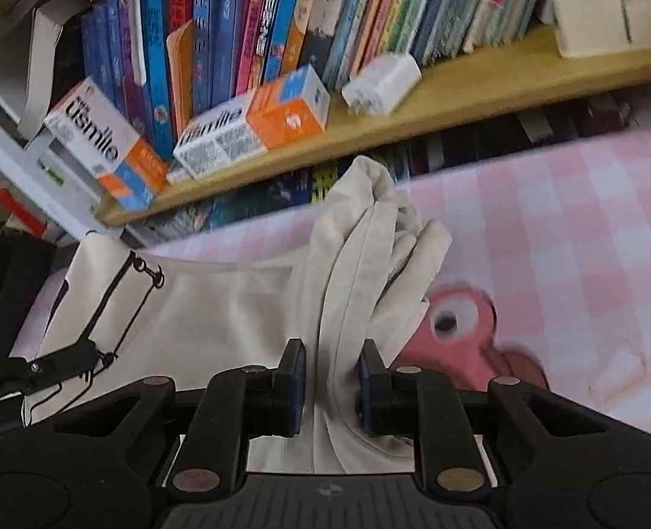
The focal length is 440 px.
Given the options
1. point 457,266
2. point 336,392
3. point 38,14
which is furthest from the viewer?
point 38,14

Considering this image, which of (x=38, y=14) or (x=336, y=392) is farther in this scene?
(x=38, y=14)

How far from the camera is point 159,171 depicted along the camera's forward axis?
45.6cm

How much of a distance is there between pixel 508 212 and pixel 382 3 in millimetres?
192

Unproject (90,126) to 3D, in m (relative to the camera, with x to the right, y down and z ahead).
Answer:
(-0.230, -0.132, 0.382)

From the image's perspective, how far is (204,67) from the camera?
1.278 ft

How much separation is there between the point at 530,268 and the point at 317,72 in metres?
0.26

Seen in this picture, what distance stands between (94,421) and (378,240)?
0.10 meters

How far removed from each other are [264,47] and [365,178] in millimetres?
262

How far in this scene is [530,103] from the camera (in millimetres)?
286

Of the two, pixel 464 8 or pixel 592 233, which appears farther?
pixel 464 8

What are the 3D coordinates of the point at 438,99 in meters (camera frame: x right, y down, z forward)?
(0.086, -0.124, 0.318)

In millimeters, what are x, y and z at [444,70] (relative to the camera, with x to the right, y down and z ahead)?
(98, -158, 335)

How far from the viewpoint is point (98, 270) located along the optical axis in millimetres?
227

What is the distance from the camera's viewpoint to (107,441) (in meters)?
0.06

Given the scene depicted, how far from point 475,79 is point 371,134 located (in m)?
0.09

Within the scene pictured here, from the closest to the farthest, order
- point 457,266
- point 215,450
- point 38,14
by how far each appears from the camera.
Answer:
point 215,450 < point 457,266 < point 38,14

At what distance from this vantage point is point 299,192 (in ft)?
1.60

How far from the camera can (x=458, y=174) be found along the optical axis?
31.7 centimetres

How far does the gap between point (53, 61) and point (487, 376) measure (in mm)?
461

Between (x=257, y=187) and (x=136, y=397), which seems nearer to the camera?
(x=136, y=397)

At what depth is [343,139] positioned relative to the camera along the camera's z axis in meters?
0.35

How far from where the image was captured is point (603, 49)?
253 mm
